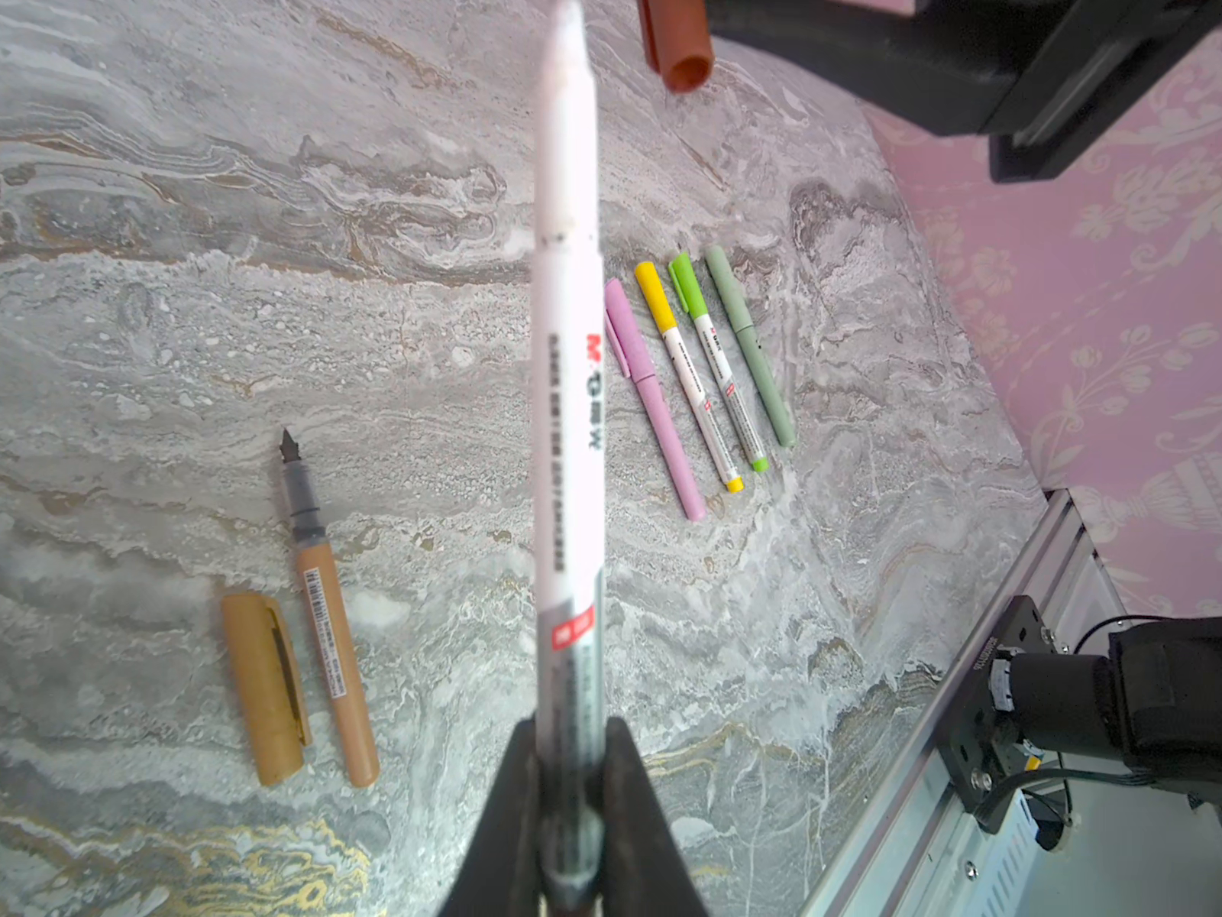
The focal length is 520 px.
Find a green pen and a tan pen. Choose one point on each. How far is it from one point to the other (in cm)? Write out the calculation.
Green pen: pixel (729, 288), depth: about 35.3 cm
Tan pen: pixel (312, 562), depth: about 18.6 cm
Gap across the image: about 24.5 cm
Depth gap = 35.3 - 18.6 = 16.7 cm
Total distance = sqrt(gap across the image^2 + depth gap^2) = sqrt(24.5^2 + 16.7^2) = 29.7 cm
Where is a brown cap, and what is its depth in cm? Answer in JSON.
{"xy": [266, 673], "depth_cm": 17.1}
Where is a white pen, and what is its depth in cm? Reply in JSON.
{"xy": [567, 281], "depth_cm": 6.9}
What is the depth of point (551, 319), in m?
0.069
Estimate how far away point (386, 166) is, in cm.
25.4
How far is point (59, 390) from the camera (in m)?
0.171
